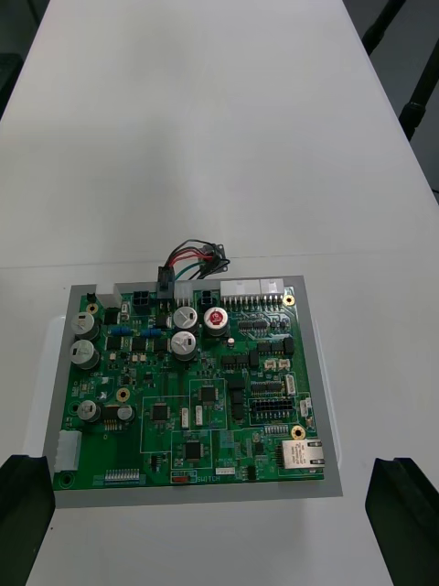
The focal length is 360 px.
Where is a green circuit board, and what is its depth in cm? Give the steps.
Location: (249, 406)
Edges: (67, 392), (308, 383)
Size in pixels = sqrt((308 - 67)^2 + (392 - 383)^2) = 241 px
Physical size ≈ 17.1 cm
Depth = focal length * physical size / size in pixels = 360 * 17.1 / 241 = 25.5 cm
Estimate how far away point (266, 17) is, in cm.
83.3
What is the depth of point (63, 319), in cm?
44.1
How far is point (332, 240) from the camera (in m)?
0.494
